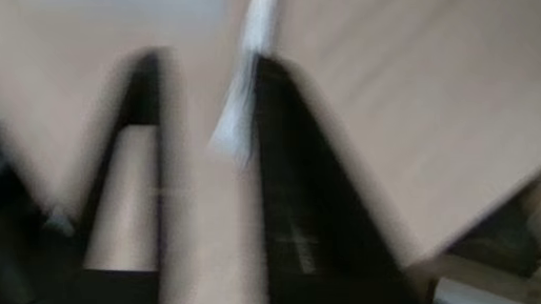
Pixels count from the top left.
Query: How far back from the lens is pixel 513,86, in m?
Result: around 0.292 metres
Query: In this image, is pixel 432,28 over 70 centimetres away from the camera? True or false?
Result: false
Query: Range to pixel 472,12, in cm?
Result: around 29.7 centimetres
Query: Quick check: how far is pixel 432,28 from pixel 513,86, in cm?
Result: around 3.9 centimetres
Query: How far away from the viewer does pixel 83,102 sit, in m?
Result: around 0.296 metres
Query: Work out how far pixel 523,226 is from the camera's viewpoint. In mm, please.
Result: around 318 millimetres
